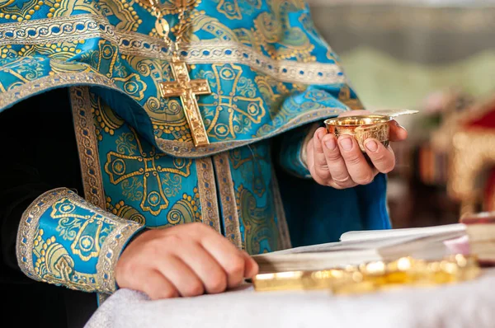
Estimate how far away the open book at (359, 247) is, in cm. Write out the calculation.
Endpoints: (253, 257), (461, 237)
Actual span ≈ 22.6 cm
Span in the image = √((461 − 253)² + (257 − 237)²) = 209 px
Focal length ≈ 1990 px
Depth = focal length × actual span ÷ span in the image = 1990 × 22.6 ÷ 209 = 215.2 cm
